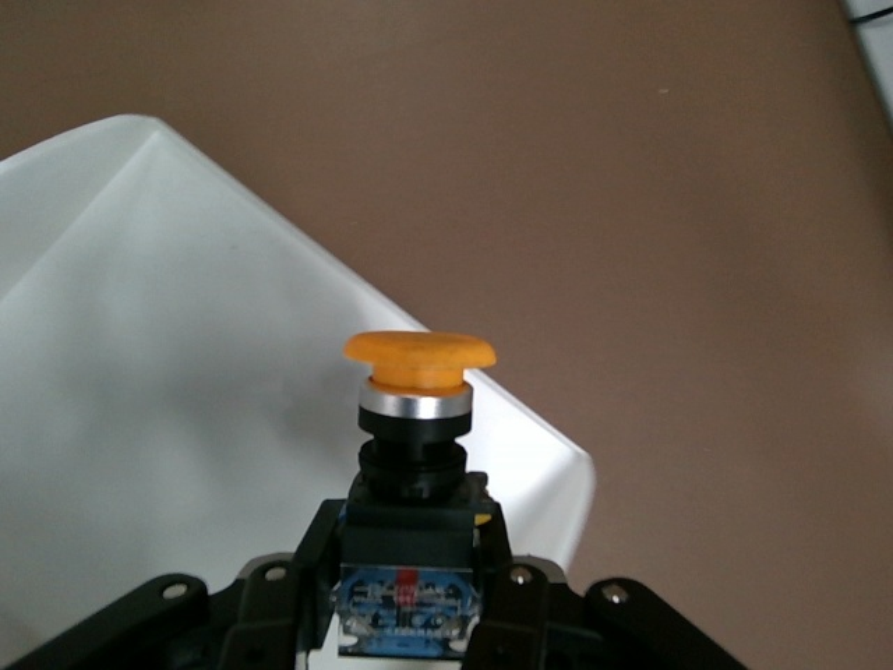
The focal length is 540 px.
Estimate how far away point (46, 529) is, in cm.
22.9
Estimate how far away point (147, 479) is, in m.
0.236
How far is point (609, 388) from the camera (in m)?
0.468
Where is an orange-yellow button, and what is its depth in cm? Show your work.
Pixel: (426, 362)
Endpoints: (353, 359), (492, 363)
Span in pixels = √((492 - 353)² + (363 - 359)²) = 139 px
Real span ≈ 3.7 cm
Distance from the camera = focal length × real span / span in pixels = 540 × 3.7 / 139 = 14.4 cm
